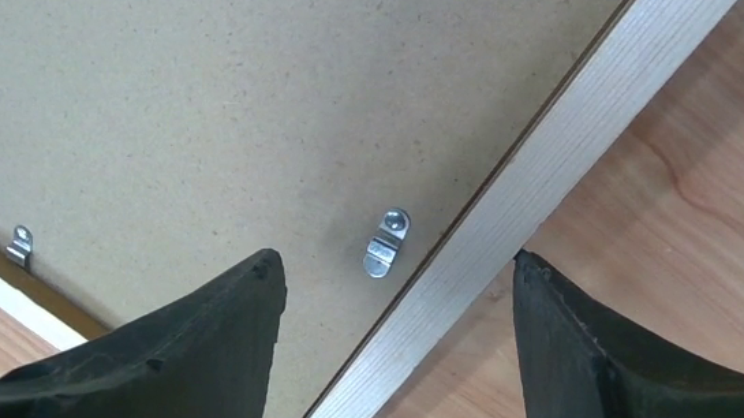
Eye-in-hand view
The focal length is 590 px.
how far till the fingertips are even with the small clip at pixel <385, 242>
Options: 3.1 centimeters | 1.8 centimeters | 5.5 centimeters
1.8 centimeters
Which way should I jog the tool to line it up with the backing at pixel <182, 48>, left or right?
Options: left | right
left
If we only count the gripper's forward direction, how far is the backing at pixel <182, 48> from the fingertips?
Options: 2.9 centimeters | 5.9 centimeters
5.9 centimeters
